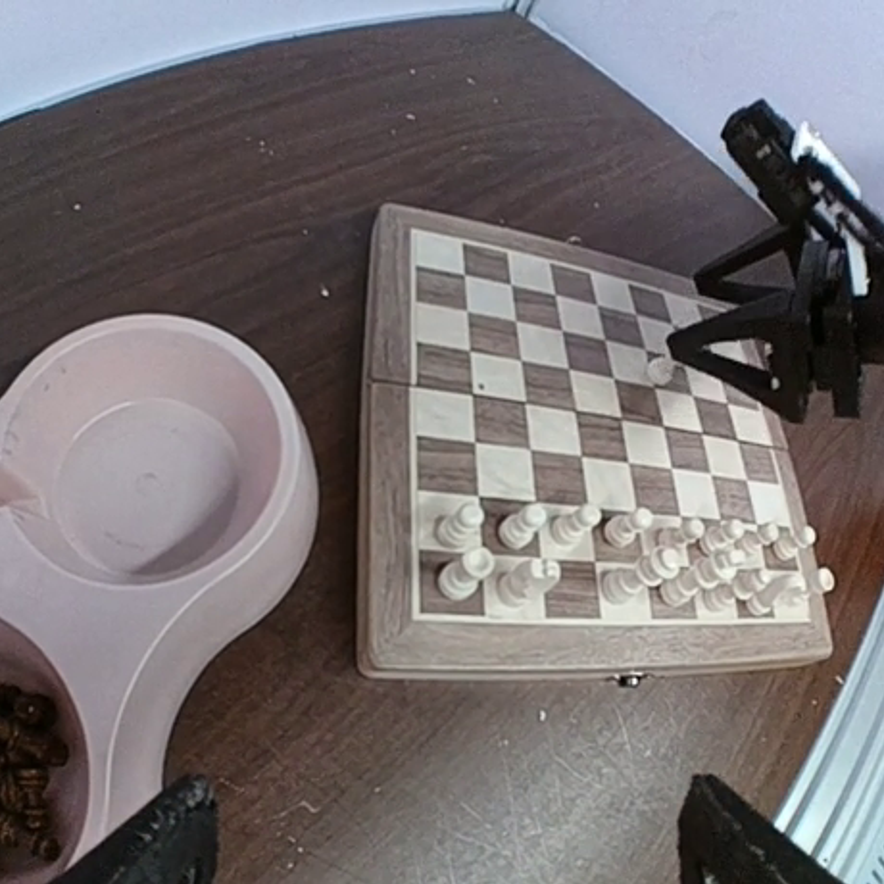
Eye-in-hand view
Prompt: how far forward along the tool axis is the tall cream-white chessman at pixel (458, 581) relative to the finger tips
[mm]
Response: about 177mm

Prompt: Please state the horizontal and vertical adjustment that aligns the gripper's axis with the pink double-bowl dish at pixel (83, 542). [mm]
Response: 164mm to the left, 46mm down

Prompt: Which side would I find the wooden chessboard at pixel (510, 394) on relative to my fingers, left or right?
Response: right

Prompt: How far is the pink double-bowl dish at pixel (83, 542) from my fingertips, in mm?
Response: about 234mm

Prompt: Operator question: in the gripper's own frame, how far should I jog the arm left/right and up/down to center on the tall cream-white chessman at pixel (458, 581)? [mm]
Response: 3mm to the right, 71mm down

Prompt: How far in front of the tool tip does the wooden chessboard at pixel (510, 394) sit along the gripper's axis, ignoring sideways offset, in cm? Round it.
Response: about 27cm

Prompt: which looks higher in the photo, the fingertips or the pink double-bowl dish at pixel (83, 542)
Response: the pink double-bowl dish at pixel (83, 542)

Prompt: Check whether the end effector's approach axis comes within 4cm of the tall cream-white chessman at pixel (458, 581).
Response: no

